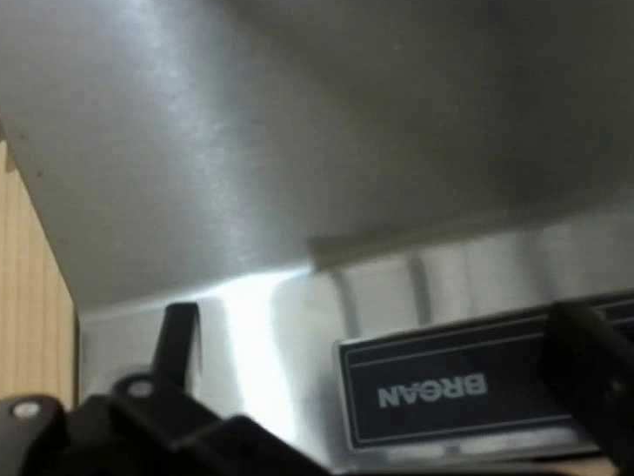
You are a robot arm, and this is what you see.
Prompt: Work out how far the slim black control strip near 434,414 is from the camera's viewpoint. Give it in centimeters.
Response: Looks like 18.1 cm.

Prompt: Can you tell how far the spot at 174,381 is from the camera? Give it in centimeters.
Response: Its depth is about 12.0 cm.

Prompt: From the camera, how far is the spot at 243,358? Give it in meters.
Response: 0.204 m.

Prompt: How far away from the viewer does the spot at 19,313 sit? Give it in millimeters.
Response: 249 mm or so.

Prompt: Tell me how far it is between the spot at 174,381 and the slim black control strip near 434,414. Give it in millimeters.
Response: Looks like 88 mm.

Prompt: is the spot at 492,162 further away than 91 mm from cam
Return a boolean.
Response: True

